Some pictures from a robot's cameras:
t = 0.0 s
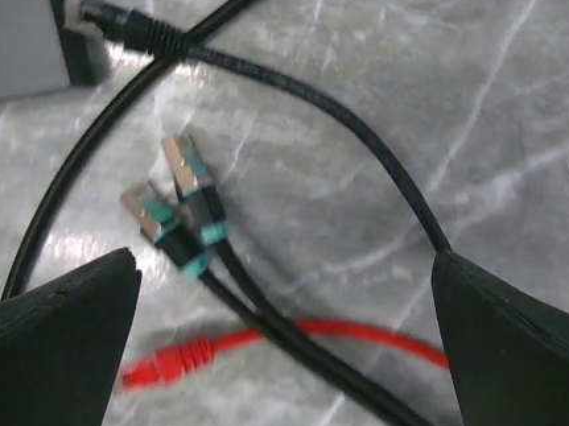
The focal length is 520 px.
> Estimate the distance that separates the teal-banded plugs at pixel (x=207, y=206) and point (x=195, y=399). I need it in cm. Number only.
9.5
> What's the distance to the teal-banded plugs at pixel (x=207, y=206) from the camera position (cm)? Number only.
20.0
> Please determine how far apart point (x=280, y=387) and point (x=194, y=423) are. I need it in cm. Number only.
4.3
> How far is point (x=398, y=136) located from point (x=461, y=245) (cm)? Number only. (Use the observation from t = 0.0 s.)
5.5
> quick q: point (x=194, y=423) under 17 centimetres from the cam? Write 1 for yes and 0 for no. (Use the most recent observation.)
0
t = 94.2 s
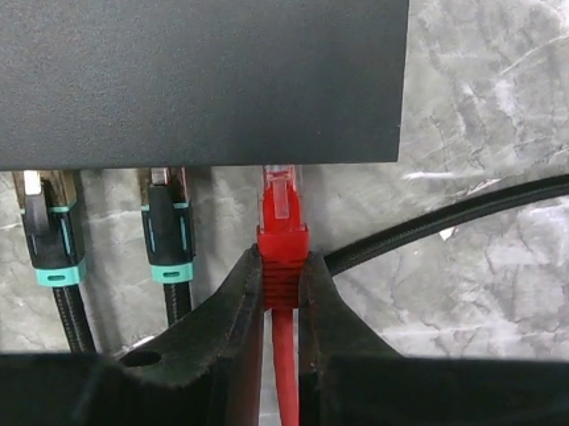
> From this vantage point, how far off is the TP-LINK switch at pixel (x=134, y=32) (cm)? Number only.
10.7
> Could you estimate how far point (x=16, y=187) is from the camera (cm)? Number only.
13.1
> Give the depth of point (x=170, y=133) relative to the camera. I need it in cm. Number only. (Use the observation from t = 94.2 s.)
11.5
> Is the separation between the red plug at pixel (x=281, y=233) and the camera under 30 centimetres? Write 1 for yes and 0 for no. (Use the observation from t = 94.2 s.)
1
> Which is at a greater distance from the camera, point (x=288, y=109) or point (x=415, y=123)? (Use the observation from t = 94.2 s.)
point (x=415, y=123)
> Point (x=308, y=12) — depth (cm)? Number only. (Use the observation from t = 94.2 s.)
10.8
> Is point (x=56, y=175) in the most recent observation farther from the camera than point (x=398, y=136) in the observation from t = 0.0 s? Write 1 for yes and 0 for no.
0
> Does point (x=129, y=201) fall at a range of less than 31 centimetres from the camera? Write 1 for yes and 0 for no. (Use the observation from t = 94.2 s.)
1
